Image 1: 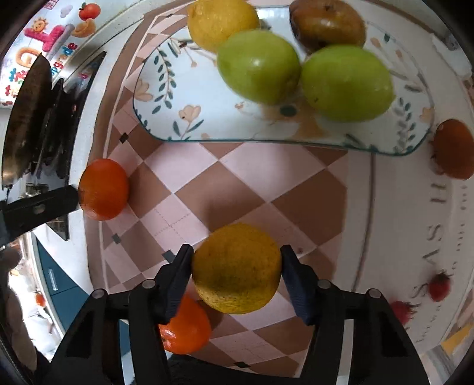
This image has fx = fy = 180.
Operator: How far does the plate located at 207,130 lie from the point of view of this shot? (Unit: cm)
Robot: The camera is 12.6 cm from the plate located at 207,130.
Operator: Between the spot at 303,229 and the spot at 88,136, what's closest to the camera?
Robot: The spot at 303,229, it seems.
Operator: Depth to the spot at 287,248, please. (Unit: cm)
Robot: The depth is 10.8 cm.
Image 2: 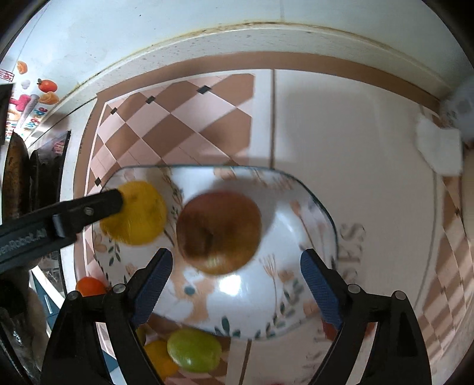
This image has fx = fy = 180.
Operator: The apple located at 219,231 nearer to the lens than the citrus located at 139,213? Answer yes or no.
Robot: Yes.
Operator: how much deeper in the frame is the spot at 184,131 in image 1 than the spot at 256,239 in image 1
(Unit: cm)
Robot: 2.9 cm behind.
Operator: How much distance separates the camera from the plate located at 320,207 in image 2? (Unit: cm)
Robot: It's roughly 13.4 cm from the lens.
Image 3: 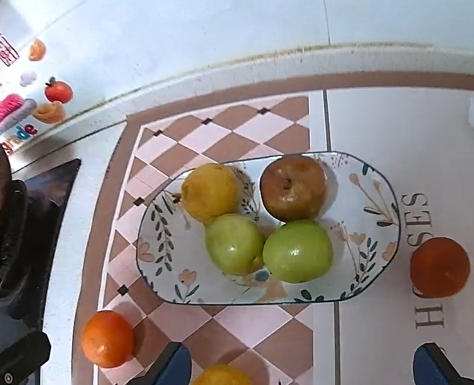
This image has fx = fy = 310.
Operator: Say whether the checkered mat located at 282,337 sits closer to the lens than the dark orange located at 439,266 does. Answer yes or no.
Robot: No.
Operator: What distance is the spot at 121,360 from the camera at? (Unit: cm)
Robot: 28.9 cm or so.
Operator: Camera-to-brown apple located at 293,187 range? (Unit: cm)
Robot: 27.3 cm or so.
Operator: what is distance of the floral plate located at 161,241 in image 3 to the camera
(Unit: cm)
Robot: The camera is 35.6 cm from the floral plate located at 161,241 in image 3.
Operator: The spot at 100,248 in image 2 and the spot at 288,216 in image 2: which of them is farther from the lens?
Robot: The spot at 100,248 in image 2, by depth.
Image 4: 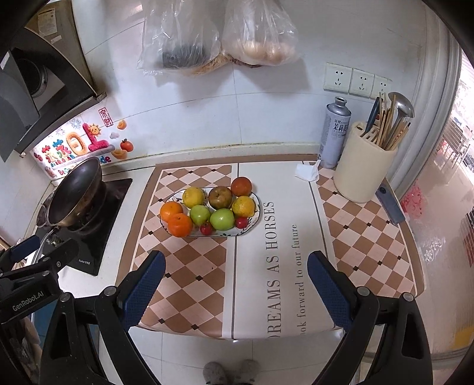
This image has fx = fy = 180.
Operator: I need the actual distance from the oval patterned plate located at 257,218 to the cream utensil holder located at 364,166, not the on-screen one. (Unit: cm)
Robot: ~31.9 cm
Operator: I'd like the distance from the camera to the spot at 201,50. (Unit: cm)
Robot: Somewhere near 30.0 cm.
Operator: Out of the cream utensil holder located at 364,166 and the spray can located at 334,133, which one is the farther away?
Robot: It's the spray can.
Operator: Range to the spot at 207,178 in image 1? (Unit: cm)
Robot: Somewhere near 14.9 cm.
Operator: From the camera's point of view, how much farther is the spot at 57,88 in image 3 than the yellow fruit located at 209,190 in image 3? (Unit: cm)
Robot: The spot at 57,88 in image 3 sits 17.4 cm further back.
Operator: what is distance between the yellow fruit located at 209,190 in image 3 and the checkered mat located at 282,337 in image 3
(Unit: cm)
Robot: About 15.7 cm, straight-line.
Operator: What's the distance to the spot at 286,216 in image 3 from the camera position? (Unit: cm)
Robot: Approximately 27.9 cm.
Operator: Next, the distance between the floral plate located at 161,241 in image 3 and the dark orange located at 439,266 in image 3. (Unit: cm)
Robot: 28.9 cm or so.
